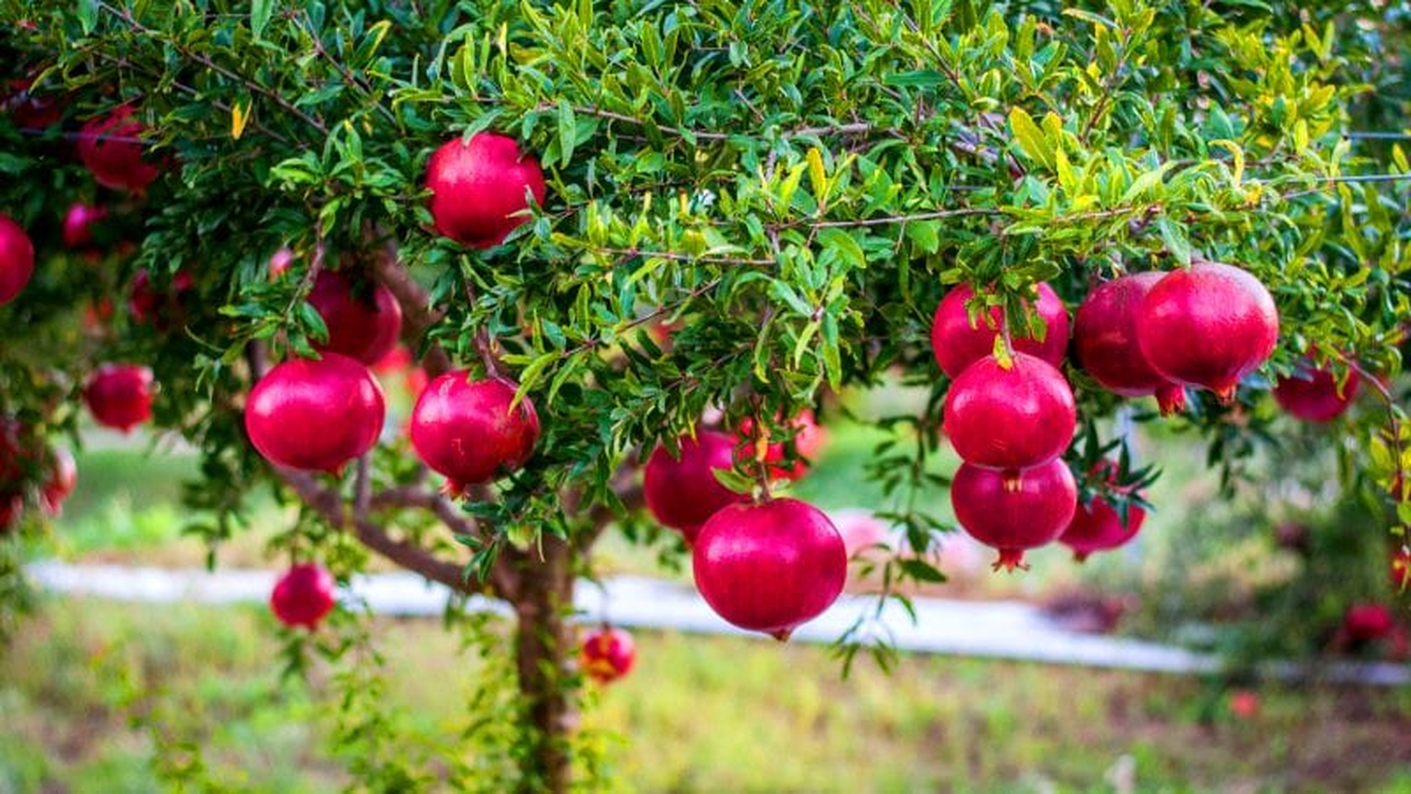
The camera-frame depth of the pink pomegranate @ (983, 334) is 1329 millimetres.
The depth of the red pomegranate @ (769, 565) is 1368 millimetres.
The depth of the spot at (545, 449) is 1382 millimetres.
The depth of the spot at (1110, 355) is 1382 millimetres.
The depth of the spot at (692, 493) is 1536 millimetres.
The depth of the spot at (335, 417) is 1432 millimetres.
